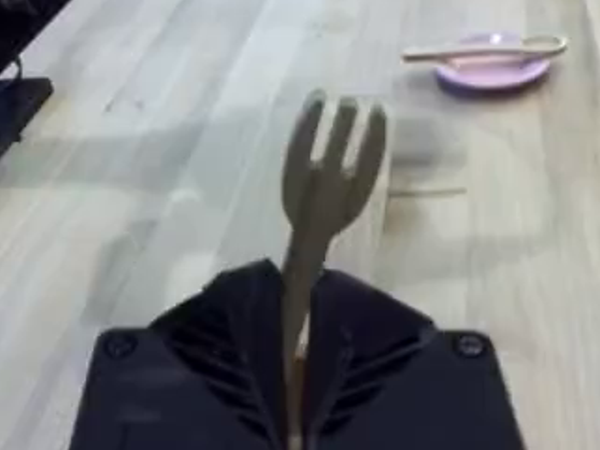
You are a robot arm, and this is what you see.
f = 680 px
pixel 30,225 depth: 0.435 metres.
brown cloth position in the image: Not in view.
straight-line distance pixel 423,204 to pixel 458,36: 0.210 metres.
